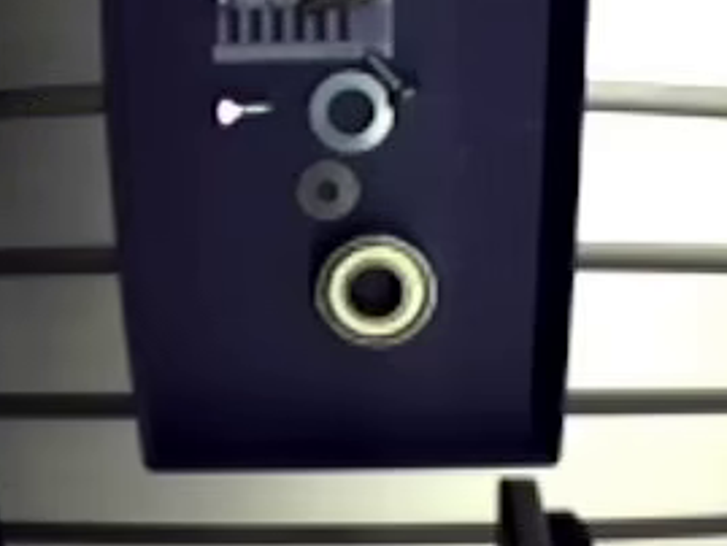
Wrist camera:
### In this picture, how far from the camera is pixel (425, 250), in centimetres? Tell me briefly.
Roughly 30.5 centimeters from the viewpoint.

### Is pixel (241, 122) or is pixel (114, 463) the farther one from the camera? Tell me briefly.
Pixel (114, 463), by depth.

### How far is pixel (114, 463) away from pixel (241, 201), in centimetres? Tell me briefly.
Best guess: 10.3 centimeters.

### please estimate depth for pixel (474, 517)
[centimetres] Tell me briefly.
Depth: 34.3 centimeters.

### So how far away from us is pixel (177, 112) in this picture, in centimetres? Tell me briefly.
29.1 centimeters or so.

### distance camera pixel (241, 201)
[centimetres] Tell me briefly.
Looks like 30.0 centimeters.

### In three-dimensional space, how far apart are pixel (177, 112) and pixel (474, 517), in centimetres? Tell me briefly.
Roughly 16.6 centimeters.

